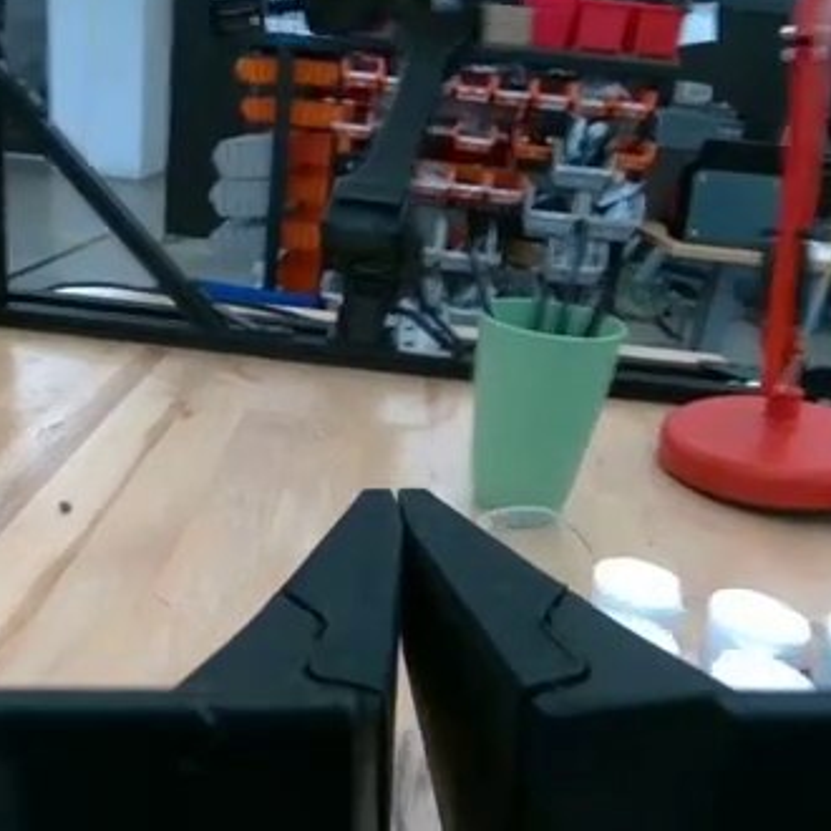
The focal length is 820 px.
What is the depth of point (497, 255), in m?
2.330
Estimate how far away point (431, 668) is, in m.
0.086
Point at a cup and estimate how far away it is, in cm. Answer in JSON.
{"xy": [542, 373], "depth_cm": 46.6}
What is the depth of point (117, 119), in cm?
489.7
